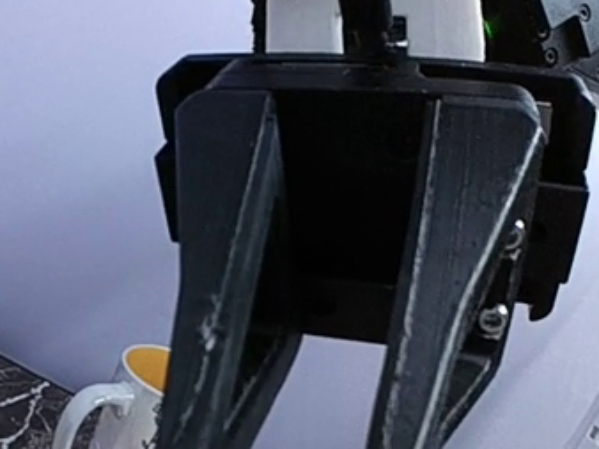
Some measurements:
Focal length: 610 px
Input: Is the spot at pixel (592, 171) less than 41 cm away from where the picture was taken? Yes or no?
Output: no
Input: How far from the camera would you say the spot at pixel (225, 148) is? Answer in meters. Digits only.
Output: 0.11
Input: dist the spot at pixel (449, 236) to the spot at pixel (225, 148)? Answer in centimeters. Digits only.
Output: 4
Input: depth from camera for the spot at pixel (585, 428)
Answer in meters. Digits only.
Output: 0.38
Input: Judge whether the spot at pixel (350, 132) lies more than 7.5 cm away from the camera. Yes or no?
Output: yes
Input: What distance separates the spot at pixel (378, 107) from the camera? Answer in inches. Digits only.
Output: 5
